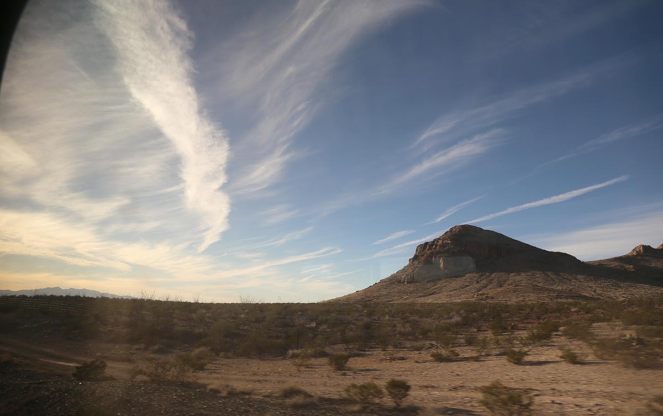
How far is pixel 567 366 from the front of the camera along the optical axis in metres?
12.6

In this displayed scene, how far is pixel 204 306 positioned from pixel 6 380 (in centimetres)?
3136

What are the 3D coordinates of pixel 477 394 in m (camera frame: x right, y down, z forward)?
(4.56, 5.84, 10.11)

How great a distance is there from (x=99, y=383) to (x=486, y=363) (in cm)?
1518

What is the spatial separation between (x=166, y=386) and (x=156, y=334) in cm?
1629

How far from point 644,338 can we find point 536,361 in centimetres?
415

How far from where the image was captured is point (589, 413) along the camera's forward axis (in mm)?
7750

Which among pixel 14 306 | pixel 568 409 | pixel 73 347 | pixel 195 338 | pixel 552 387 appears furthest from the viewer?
pixel 14 306

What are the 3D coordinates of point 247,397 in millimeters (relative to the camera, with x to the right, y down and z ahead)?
(-2460, 5570, 9477)

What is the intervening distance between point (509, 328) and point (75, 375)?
26.5 m

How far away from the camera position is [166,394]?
8.80 metres

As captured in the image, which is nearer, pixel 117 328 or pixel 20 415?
pixel 20 415

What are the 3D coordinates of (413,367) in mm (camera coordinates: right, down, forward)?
(3932, 7627, 15453)

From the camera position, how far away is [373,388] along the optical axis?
9.61 meters

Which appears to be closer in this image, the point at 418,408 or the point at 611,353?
the point at 418,408

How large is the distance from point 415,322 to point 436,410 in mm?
22380

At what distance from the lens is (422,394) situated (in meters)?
10.4

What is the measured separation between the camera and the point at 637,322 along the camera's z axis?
18.0 meters

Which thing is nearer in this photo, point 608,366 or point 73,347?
point 608,366

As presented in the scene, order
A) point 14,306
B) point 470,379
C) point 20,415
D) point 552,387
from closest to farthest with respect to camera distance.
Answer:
point 20,415
point 552,387
point 470,379
point 14,306

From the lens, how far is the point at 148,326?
79.0 feet

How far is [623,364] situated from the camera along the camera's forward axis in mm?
11508

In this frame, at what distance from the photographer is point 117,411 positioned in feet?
23.6
